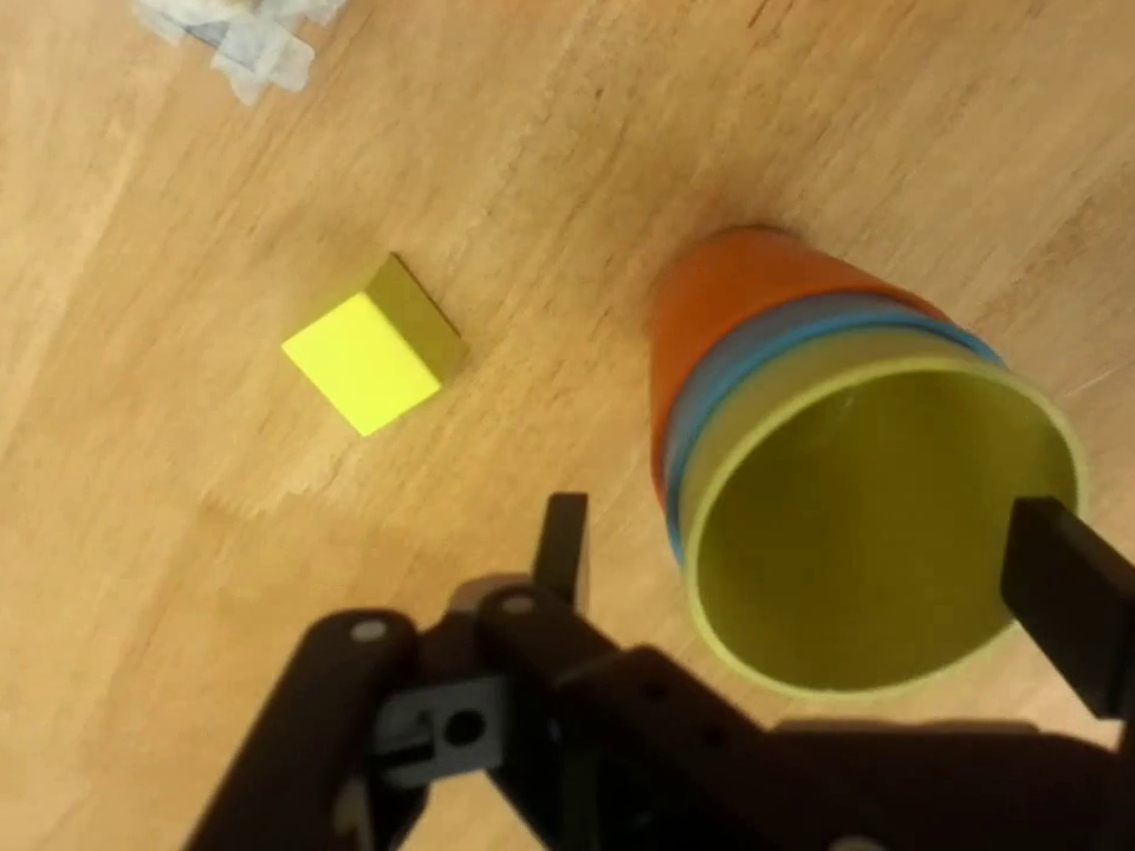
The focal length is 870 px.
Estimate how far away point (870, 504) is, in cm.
22.6
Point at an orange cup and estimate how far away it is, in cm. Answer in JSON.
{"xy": [750, 270], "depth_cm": 21.4}
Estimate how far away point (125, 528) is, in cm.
28.2
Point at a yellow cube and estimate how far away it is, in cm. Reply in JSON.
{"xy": [376, 352], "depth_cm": 23.2}
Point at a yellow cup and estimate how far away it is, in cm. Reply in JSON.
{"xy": [870, 453], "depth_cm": 23.6}
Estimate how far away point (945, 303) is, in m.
0.277
